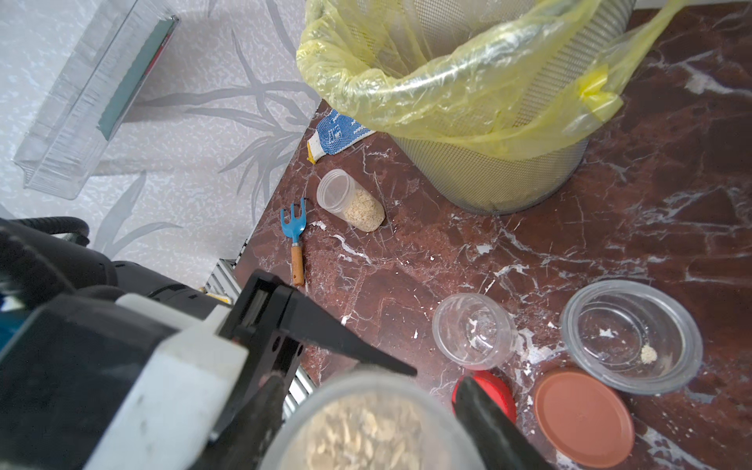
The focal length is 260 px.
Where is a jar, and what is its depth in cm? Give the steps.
Location: (343, 196)
Edge pixels: (321, 179), (377, 227)
Span in the image = √((377 − 321)² + (227 − 179)²) = 74 px
True span ≈ 12.6 cm
Distance = focal length × true span ÷ span in the image = 260 × 12.6 ÷ 74 = 44.3 cm
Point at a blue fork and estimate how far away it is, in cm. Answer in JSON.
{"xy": [293, 227], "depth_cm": 60.2}
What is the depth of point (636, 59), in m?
0.17
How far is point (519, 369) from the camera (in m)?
0.33
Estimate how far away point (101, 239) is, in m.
0.58
